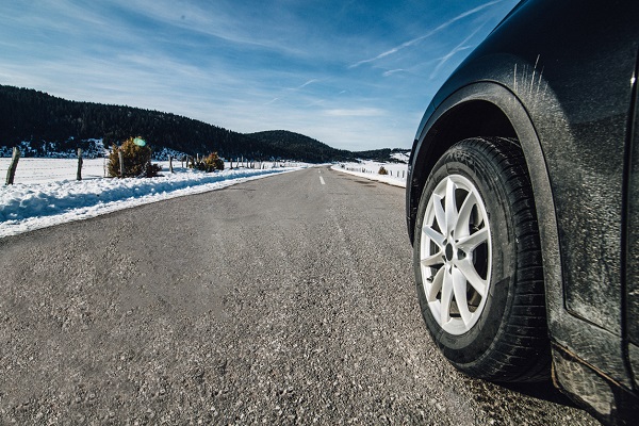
what is distance of the white alloy wheel located at <456, 254> to the camera
Use cm. Round it. Tell me briefly. Maybe 113 centimeters.
Which one is farther, camera-wise: point <638, 272> or point <561, 273>? Tell me briefly. My answer is point <561, 273>.
What is the direct line distance between the white alloy wheel located at <456, 254> and point <621, 135> (cm)? Round it. Tell me briefly. I get 53 centimeters.
How far does the camera sit from point <621, 135> (cm)? Round it. Tell me briefly. 71 centimeters from the camera.
Range to point <634, 43> (cm)? Round it. Tell me briefly. I'd say 71 centimeters.
In the actual world, point <634, 43> is how far from point <638, 272> (cm)? Round it. Tell me briefly. I'd say 43 centimeters.
